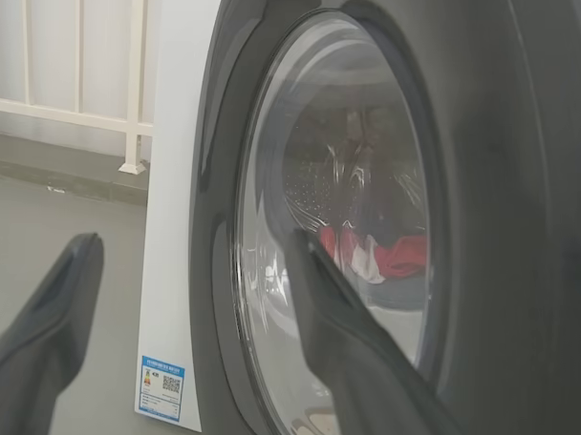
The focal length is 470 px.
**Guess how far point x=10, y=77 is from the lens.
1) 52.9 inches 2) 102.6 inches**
1) 52.9 inches

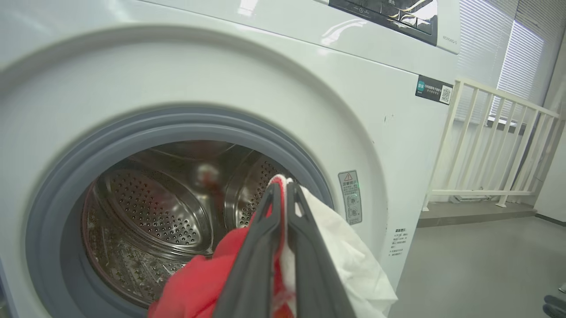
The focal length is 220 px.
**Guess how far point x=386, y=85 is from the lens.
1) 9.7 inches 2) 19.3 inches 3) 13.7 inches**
1) 9.7 inches

